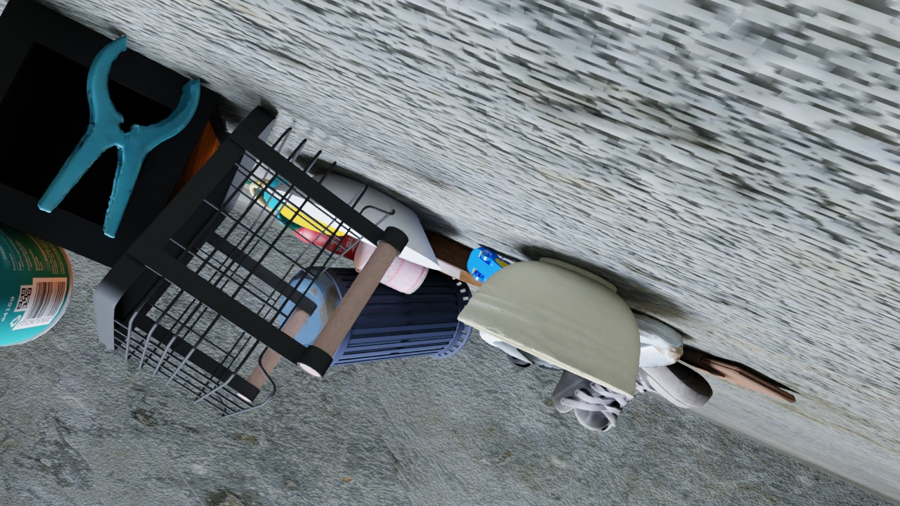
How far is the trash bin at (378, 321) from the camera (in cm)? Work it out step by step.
Endpoints: (295, 337), (472, 331)
True size ≈ 24.1 cm
Apparent size = √((472 − 295)² + (337 − 331)²) = 177 px
Focal length ≈ 650 px
Depth = focal length × true size / apparent size = 650 × 24.1 / 177 = 88.5 cm
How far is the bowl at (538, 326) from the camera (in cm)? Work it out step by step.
Endpoints: (474, 293), (637, 369)
True size ≈ 14.5 cm
Apparent size = √((637 − 474)² + (369 − 293)²) = 180 px
Depth = focal length × true size / apparent size = 650 × 14.5 / 180 = 52.4 cm
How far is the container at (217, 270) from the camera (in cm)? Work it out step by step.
Endpoints: (320, 183), (155, 374)
True size ≈ 19.0 cm
Apparent size = √((320 − 155)² + (374 − 183)²) = 252 px
Depth = focal length × true size / apparent size = 650 × 19.0 / 252 = 49.0 cm
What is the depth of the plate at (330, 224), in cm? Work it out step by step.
Endpoints: (253, 188), (429, 244)
True size ≈ 17.2 cm
Apparent size = √((429 − 253)² + (244 − 188)²) = 185 px
Depth = focal length × true size / apparent size = 650 × 17.2 / 185 = 60.4 cm
